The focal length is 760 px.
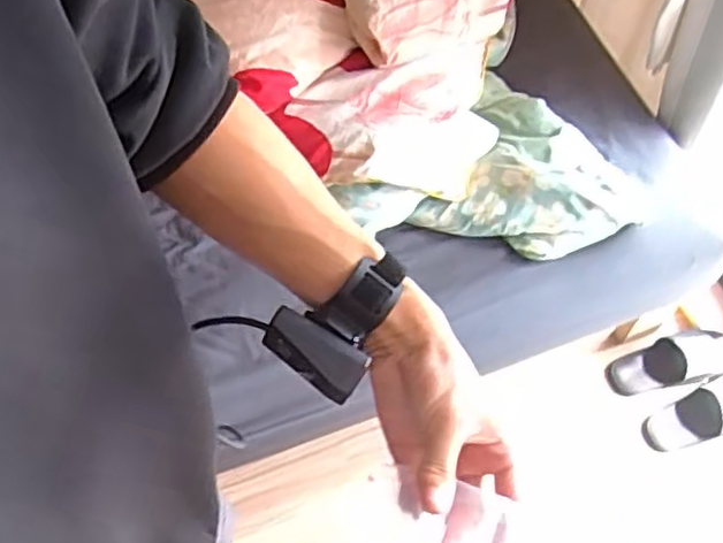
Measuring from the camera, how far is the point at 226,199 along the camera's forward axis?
475 mm

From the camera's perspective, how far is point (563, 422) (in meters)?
1.598

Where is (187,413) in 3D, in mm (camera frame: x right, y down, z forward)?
(-114, 93, 507)

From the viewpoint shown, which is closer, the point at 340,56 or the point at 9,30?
the point at 9,30

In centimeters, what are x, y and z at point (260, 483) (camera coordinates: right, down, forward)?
(-20.2, 42.7, 154.8)

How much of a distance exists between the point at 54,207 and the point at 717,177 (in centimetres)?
134.9

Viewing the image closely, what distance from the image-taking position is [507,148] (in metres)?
1.268

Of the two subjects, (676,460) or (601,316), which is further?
(676,460)

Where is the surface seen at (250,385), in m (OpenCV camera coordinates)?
(-0.169, 0.174, 1.170)

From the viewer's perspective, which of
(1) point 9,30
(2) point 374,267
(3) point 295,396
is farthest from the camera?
(3) point 295,396

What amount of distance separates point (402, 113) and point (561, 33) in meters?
0.514

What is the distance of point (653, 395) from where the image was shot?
1556mm

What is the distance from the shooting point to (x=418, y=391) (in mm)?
486

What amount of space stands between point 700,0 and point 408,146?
51.8 centimetres

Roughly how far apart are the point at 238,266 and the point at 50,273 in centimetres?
91.4

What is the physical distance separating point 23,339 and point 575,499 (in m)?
1.409

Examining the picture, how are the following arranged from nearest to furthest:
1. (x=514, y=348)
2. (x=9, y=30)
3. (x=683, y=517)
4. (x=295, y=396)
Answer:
(x=9, y=30), (x=295, y=396), (x=514, y=348), (x=683, y=517)

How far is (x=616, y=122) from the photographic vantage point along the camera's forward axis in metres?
1.358

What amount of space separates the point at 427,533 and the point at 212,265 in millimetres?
664

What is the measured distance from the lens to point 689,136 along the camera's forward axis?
1.341 metres

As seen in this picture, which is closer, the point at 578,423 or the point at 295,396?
the point at 295,396

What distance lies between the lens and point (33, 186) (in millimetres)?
304

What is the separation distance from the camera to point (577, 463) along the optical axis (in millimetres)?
1559
